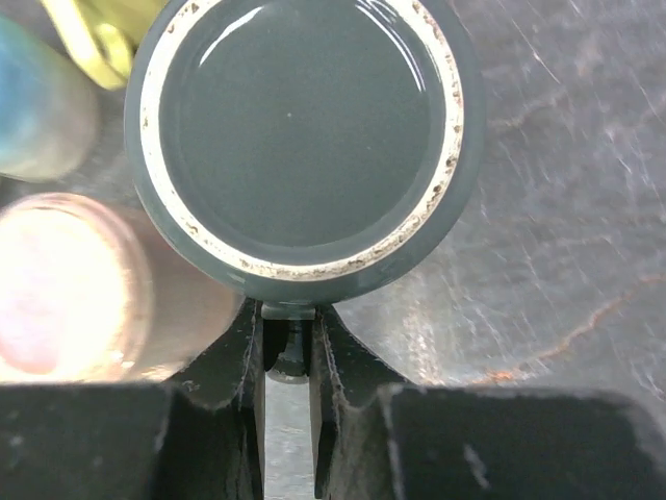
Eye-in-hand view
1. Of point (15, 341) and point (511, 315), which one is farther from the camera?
From the camera's viewpoint, the farther of point (511, 315) and point (15, 341) is point (511, 315).
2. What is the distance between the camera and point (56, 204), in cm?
Along the camera's viewing axis, point (56, 204) is 16.5 centimeters out.
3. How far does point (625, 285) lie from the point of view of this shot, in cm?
The picture puts point (625, 285) at a depth of 25.7 centimeters.
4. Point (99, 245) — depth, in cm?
Point (99, 245) lies at roughly 16.1 centimeters from the camera.
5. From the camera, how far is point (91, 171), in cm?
Point (91, 171) sits 28.5 centimeters from the camera.
